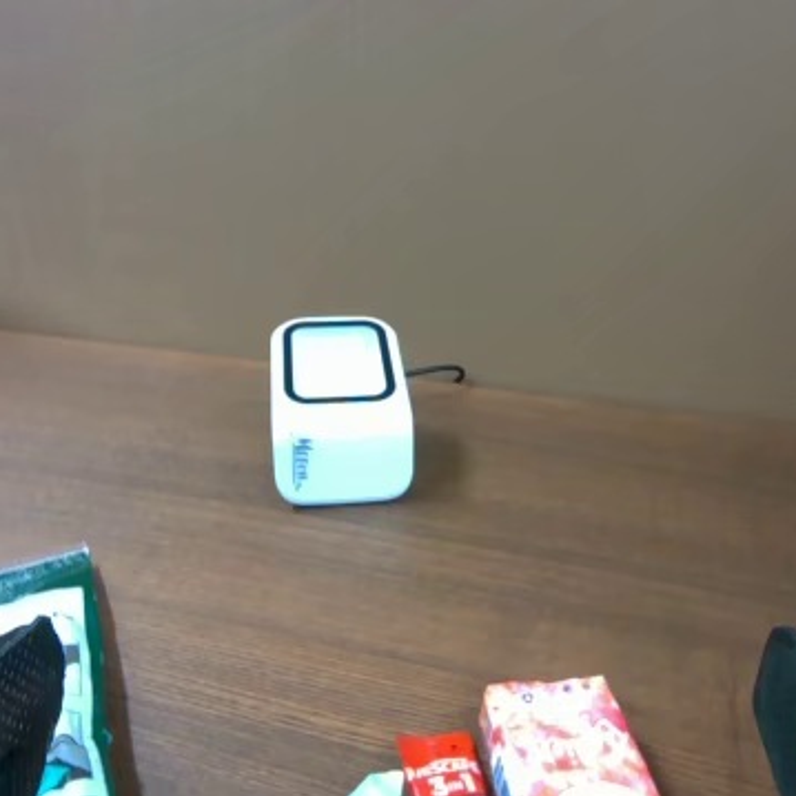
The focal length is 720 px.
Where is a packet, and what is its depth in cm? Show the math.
Pixel: (562, 752)
Edge pixels: (482, 737), (630, 737)
Size in pixels = 630 − 482 = 148 px
Physical size ≈ 5.7 cm
Depth = focal length × physical size ÷ size in pixels = 720 × 5.7 ÷ 148 = 27.7 cm
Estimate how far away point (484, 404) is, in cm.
60.8
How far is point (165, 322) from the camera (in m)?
0.70
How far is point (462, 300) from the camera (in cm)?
61.9
